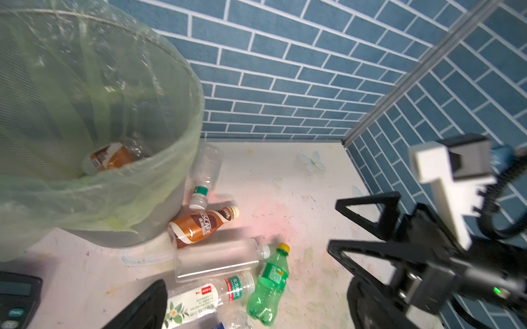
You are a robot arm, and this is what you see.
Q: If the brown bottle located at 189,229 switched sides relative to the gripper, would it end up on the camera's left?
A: no
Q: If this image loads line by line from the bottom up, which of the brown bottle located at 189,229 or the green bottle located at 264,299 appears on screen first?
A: the green bottle
